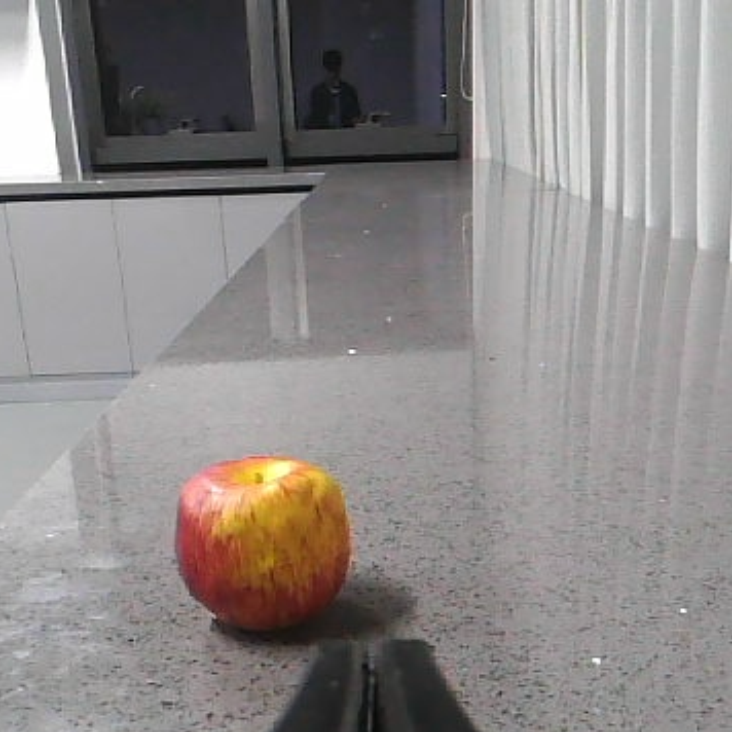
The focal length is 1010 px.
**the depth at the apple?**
0.393m

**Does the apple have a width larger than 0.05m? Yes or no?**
Yes

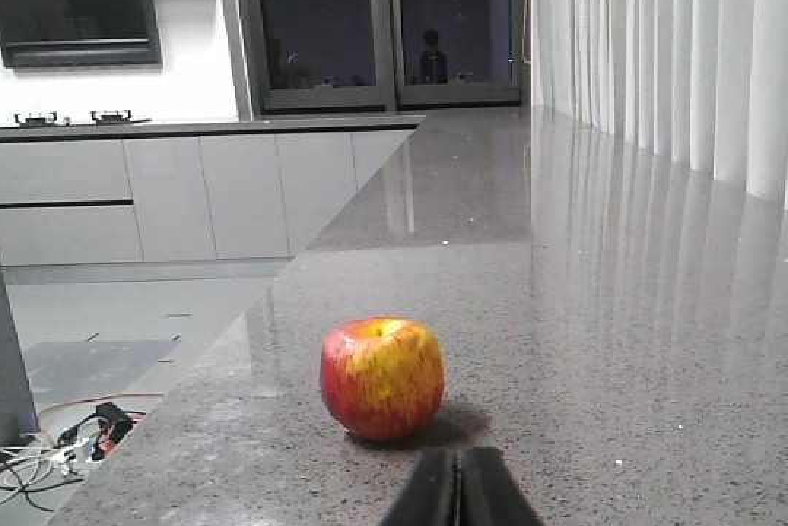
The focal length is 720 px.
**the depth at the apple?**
0.392m

